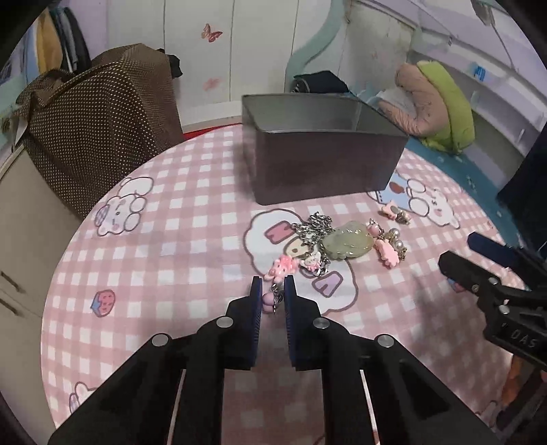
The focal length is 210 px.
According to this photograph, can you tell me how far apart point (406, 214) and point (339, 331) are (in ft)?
0.51

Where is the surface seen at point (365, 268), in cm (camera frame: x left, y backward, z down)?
(-6.9, -14.9, 3.0)

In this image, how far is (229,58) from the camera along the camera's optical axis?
973 mm

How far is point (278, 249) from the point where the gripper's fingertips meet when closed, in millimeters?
32

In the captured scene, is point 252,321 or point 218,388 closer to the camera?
point 218,388

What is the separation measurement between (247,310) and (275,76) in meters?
1.52

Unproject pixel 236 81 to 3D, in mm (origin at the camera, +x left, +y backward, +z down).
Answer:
(253, -1118, -958)

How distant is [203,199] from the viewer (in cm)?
18.3

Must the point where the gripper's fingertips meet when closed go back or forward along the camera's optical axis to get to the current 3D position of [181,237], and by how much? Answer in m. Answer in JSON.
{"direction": "forward", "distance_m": 0.026}

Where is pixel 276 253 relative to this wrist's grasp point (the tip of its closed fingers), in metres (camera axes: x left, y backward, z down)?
(-0.001, -0.023, -0.017)

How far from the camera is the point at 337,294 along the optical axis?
0.445 feet

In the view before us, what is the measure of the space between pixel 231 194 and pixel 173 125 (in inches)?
33.06

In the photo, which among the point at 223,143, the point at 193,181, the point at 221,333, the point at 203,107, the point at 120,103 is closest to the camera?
the point at 221,333

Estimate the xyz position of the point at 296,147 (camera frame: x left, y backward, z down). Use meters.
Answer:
(-0.016, -0.143, -0.058)

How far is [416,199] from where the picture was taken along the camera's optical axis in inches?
8.16

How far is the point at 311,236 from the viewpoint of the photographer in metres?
0.17

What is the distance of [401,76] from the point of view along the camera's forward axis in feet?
3.20

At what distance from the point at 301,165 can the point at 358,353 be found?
0.13 m

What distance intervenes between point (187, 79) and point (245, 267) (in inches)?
53.97

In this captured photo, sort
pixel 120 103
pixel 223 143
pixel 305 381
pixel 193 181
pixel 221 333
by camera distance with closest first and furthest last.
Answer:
pixel 221 333
pixel 305 381
pixel 193 181
pixel 223 143
pixel 120 103

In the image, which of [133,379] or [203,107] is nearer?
[133,379]

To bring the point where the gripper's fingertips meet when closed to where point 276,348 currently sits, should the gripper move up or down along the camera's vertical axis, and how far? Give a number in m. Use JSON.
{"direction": "down", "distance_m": 0.036}

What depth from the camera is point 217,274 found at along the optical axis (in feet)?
0.46

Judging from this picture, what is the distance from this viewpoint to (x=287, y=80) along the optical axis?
1.20m

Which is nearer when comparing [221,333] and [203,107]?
[221,333]

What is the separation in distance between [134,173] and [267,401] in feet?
0.85

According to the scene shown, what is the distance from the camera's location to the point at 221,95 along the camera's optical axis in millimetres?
1163
